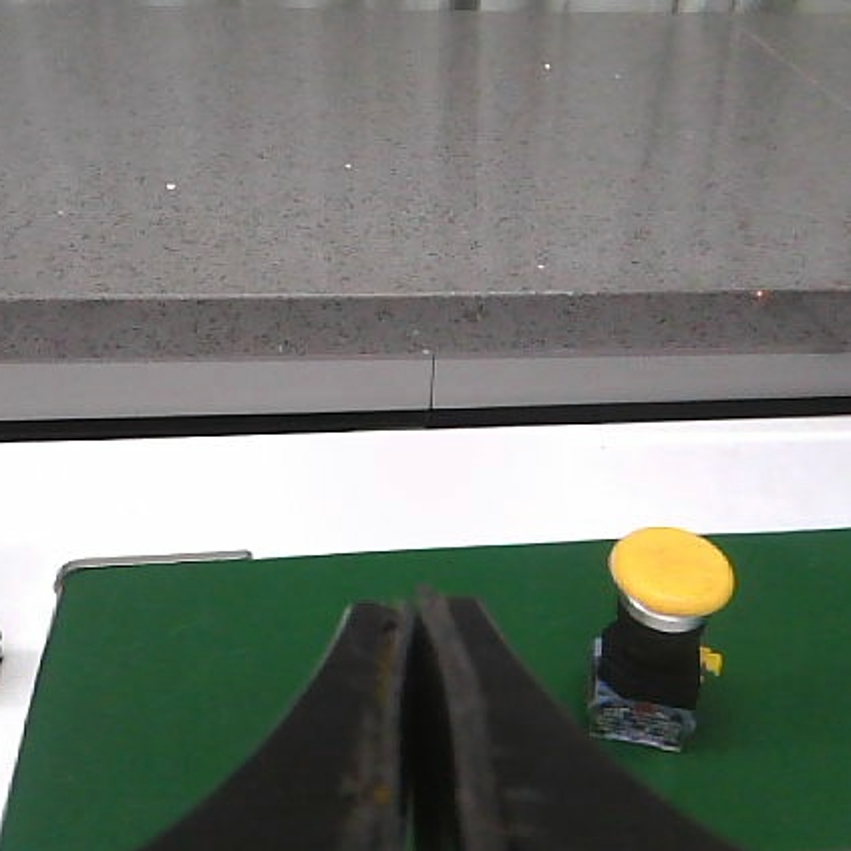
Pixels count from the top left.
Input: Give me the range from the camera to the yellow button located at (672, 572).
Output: Estimated at 32.8 cm.
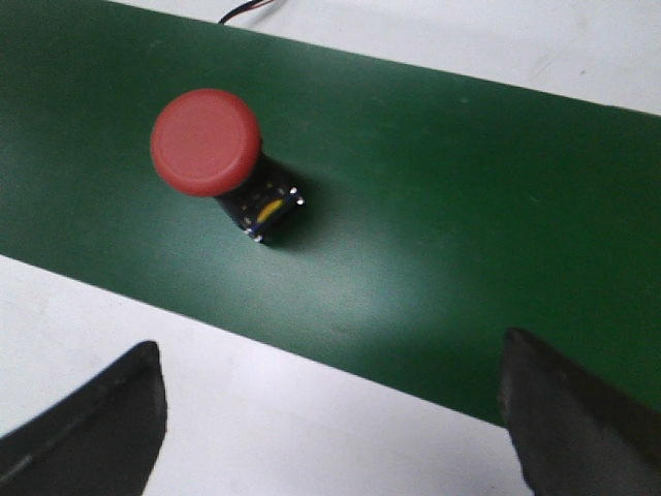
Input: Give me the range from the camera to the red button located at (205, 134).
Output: Estimated at 16.1 cm.
